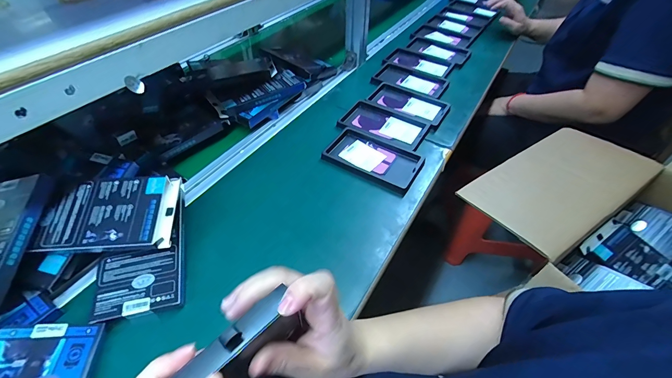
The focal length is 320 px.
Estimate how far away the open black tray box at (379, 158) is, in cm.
54.7
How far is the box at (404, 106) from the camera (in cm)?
65.8
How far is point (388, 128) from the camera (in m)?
0.604
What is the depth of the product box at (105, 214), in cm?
39.2
